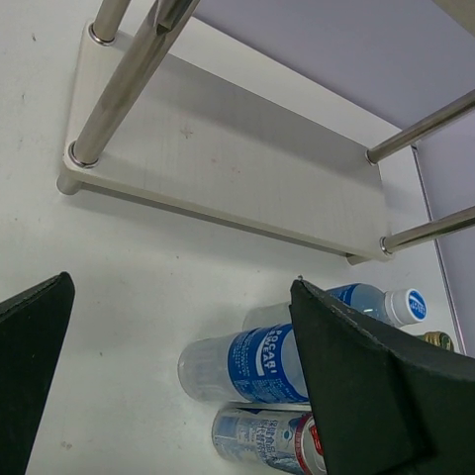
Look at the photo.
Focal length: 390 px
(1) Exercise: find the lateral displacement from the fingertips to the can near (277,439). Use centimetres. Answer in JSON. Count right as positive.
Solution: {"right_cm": 7.7}
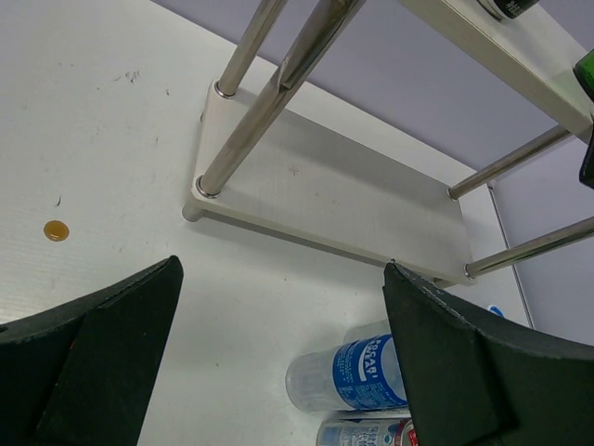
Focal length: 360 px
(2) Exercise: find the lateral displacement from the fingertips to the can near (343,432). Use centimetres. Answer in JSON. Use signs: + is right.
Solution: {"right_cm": 5.8}
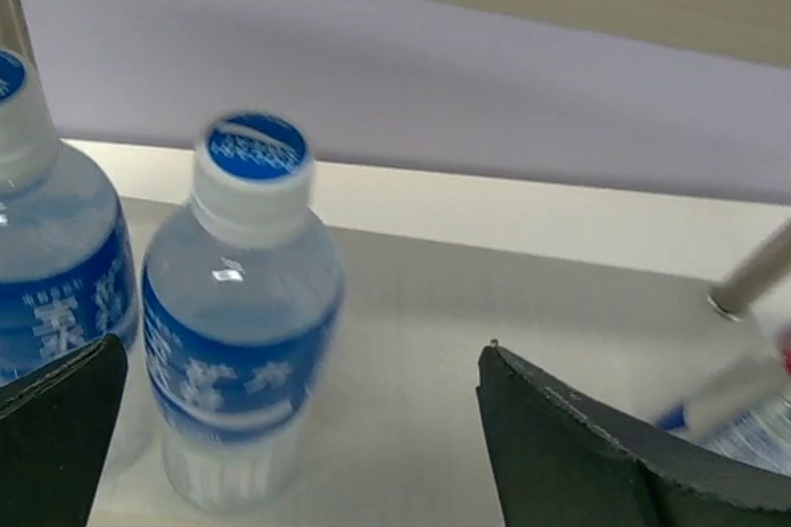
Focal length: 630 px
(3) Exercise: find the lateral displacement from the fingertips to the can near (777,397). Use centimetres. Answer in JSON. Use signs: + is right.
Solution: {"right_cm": 18.8}
